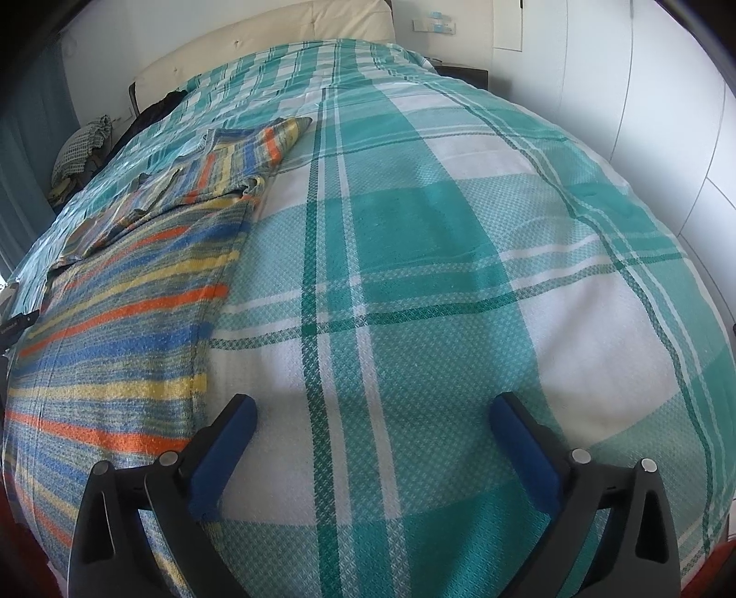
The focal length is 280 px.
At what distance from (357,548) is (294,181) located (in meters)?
0.229

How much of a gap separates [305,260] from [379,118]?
225 millimetres

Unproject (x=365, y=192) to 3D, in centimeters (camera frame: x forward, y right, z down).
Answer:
(17.3, -0.5, -8.1)

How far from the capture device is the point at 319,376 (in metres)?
0.103

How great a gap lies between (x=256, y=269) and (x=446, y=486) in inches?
5.38

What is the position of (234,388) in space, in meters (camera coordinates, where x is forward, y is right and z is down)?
(0.103, -0.056, 0.029)

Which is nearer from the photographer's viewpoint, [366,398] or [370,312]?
[366,398]

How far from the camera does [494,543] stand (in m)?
0.063

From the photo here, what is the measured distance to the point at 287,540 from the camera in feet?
0.226

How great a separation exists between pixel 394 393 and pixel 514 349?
5.0 cm

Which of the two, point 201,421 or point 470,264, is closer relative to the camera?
point 201,421

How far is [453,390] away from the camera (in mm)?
95

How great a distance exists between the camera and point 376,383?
0.099 m

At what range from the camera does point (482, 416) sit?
0.294ft

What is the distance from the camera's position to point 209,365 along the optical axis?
4.36 inches

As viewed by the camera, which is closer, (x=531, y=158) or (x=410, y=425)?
(x=410, y=425)

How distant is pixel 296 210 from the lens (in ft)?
0.564
